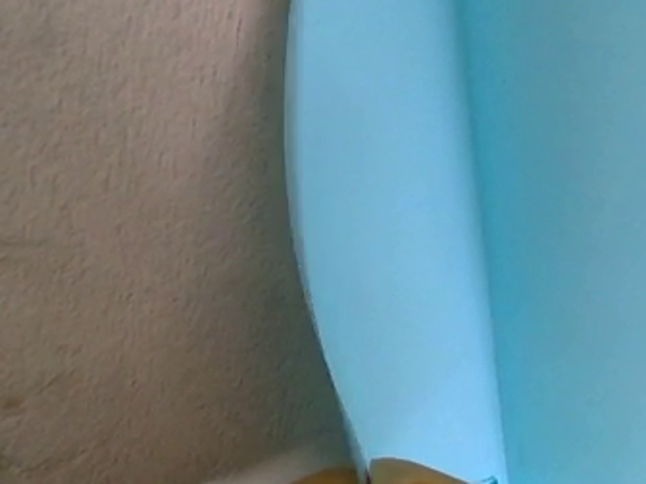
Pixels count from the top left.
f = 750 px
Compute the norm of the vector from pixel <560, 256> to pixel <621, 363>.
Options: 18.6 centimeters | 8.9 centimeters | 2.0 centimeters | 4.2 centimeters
2.0 centimeters
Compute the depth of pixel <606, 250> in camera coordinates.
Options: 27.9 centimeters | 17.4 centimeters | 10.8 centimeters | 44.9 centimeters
10.8 centimeters
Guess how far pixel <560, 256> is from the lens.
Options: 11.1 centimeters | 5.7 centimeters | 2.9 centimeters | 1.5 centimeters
11.1 centimeters
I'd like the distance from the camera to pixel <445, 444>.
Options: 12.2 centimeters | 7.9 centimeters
12.2 centimeters
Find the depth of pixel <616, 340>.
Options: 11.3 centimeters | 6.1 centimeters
11.3 centimeters
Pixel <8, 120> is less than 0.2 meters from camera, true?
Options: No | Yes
Yes
